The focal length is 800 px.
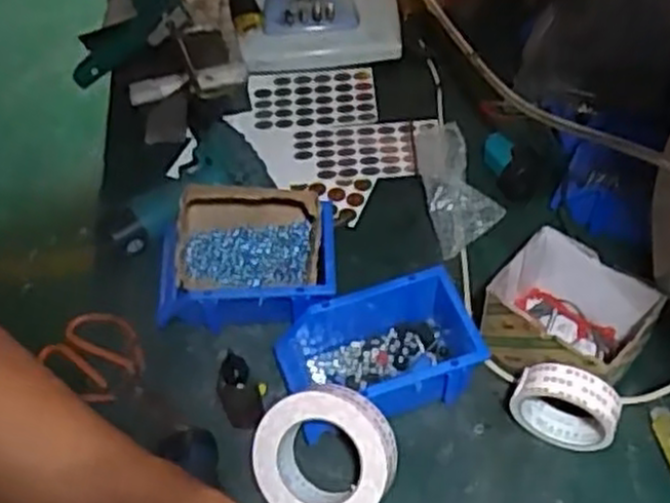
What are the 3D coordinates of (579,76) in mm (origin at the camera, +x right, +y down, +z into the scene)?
(292, -208, 955)

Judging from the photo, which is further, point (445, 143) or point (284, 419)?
point (445, 143)

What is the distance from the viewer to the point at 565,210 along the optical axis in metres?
0.877

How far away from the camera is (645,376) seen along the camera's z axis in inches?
30.73

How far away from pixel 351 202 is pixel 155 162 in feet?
0.834

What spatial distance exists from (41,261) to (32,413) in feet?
4.230

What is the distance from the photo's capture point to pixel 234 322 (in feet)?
2.738

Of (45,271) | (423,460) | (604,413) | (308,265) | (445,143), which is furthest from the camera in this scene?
(45,271)

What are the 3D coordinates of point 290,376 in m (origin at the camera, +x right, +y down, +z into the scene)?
(-0.042, 0.120, 0.764)

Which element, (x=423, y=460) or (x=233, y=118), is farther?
(x=233, y=118)

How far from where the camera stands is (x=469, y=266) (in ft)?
2.837

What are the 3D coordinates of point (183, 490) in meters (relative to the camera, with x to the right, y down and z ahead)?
(-0.077, 0.122, 0.406)

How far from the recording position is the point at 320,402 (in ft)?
2.202

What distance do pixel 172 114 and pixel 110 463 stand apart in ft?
2.238

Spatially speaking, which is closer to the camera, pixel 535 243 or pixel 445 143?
pixel 535 243

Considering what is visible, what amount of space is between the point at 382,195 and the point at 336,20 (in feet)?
0.861

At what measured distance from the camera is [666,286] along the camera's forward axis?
748mm

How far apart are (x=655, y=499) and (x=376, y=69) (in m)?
0.622

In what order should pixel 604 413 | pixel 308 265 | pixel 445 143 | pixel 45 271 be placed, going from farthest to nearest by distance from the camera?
pixel 45 271 → pixel 445 143 → pixel 308 265 → pixel 604 413

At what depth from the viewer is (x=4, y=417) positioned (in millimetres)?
403

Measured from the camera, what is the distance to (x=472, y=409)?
0.776 meters

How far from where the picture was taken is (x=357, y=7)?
1.077m

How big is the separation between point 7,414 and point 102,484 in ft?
0.190
